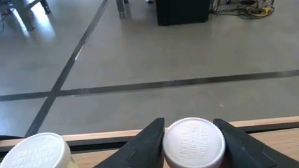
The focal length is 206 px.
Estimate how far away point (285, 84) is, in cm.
153.0
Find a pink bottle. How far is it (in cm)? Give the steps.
Pixel: (194, 149)
Endpoints: (166, 160), (222, 160)
Apparent size = 222 - 166 = 56 px
Real size: about 2.2 cm
Distance = focal length * real size / apparent size = 206 * 2.2 / 56 = 8.1 cm
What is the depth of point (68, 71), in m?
1.80
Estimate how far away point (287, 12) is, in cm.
244.8
